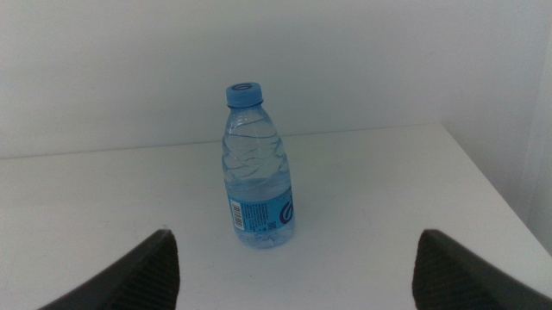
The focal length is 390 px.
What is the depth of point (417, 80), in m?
0.600
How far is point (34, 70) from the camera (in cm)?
62.1
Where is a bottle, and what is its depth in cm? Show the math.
Location: (257, 180)
Edge pixels: (238, 83), (271, 246)
Apparent size = √((271 − 238)² + (246 − 83)²) = 166 px
Real size ≈ 16.1 cm
Distance = focal length × real size ÷ apparent size = 390 × 16.1 ÷ 166 = 37.8 cm
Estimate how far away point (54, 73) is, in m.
0.622
